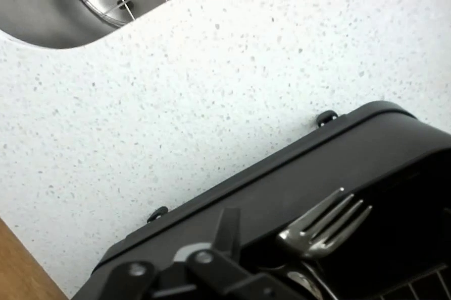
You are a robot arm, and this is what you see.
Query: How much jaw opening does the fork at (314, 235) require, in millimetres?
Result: ~23 millimetres
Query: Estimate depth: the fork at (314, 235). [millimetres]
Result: ~179 millimetres
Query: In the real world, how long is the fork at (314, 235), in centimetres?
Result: ~4.2 centimetres
